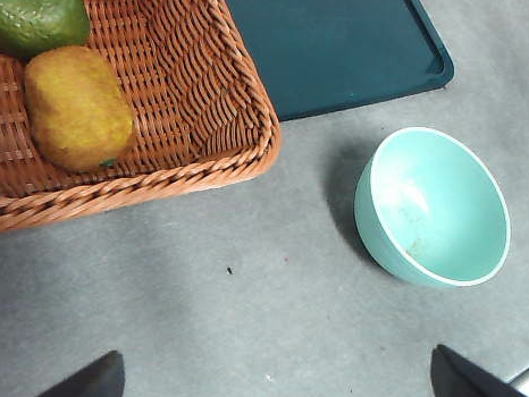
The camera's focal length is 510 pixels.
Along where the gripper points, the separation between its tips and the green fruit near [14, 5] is 0.197 m.
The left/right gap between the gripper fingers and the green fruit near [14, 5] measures 0.143 m left.
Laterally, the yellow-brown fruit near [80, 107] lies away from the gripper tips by 0.106 m left.
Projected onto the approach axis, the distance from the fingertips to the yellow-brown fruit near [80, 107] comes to 0.173 m.
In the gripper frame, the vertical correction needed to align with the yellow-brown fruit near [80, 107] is 0.041 m up.
